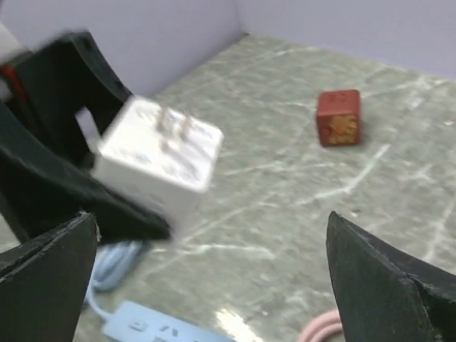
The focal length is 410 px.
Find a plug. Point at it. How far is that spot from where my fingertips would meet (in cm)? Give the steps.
Where the fingertips would meet: pixel (208, 225), depth ≈ 14.9 cm
Plug: pixel (156, 153), depth ≈ 22.0 cm
Forward = object depth − fingertip depth = 22.0 − 14.9 = 7.1 cm
Right of the fingertips ≈ -3.0 cm
Down from the fingertips ≈ -3.0 cm
Distance = √(forward² + right² + down²) = √(7.1² + (-3.0)² + (-3.0)²) = 8.3 cm
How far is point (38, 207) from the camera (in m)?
0.223
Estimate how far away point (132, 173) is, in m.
0.212
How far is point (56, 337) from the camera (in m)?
0.117
